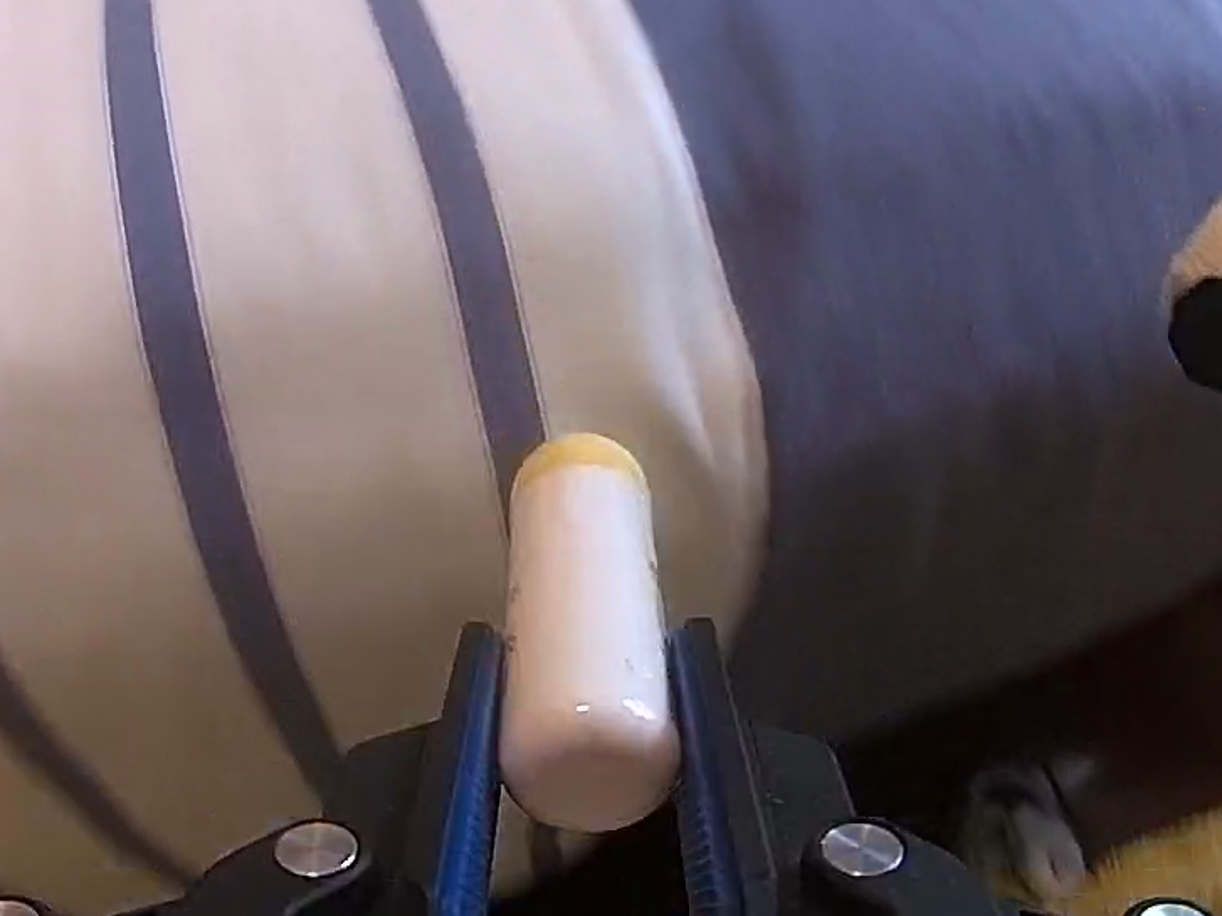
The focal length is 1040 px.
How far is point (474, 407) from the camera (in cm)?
17.8
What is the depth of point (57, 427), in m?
0.155
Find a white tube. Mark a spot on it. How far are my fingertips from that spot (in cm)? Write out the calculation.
Where the fingertips would meet: at (592, 666), depth ≈ 13.1 cm
White tube: at (585, 740), depth ≈ 9.8 cm
Ahead = object depth − fingertip depth = 9.8 − 13.1 = -3.3 cm
Right of the fingertips ≈ -0.1 cm
Down from the fingertips ≈ -0.1 cm
Distance = √(ahead² + right² + down²) = √((-3.3)² + (-0.1)² + (-0.1)²) = 3.3 cm
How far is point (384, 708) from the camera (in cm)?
20.5
